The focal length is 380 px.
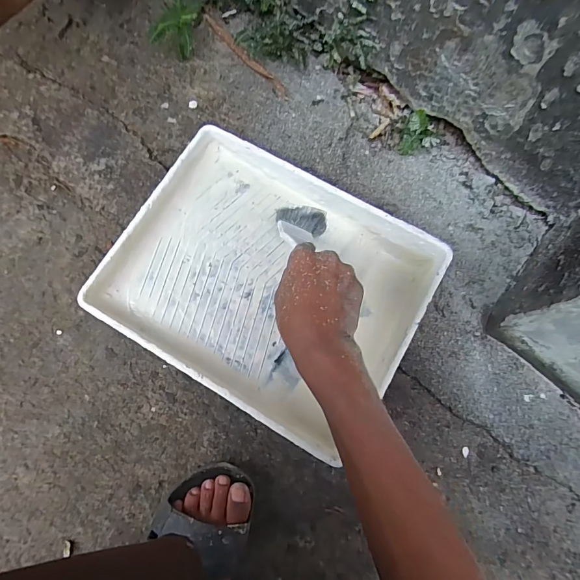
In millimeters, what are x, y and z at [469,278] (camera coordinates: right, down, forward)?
(252, -16, 525)

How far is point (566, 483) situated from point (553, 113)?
461mm

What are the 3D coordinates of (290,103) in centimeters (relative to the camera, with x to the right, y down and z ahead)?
(0.0, -26.9, 53.9)

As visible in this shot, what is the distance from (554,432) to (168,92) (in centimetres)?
69.9

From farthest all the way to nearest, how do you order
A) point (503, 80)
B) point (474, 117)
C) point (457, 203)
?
point (457, 203) → point (474, 117) → point (503, 80)

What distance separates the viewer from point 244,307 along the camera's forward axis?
468 mm

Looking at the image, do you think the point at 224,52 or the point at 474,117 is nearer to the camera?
the point at 474,117

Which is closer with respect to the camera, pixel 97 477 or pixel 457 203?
pixel 97 477

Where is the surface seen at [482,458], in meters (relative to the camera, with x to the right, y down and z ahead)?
(0.254, 0.222, 0.494)

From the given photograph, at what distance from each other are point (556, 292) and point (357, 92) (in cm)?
38.1

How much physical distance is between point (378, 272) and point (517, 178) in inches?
8.52

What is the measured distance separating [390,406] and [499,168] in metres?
0.35

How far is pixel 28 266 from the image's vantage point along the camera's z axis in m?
0.48

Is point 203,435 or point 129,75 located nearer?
point 203,435

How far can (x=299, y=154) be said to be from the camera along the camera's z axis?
530mm

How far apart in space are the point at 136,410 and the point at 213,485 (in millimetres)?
130

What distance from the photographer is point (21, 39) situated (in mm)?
526

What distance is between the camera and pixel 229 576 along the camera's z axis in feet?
1.31

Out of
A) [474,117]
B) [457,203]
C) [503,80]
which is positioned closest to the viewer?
[503,80]

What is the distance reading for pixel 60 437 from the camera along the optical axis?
44.8cm

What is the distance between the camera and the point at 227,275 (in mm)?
473

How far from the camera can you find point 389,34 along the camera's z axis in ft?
1.52

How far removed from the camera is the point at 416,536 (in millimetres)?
252
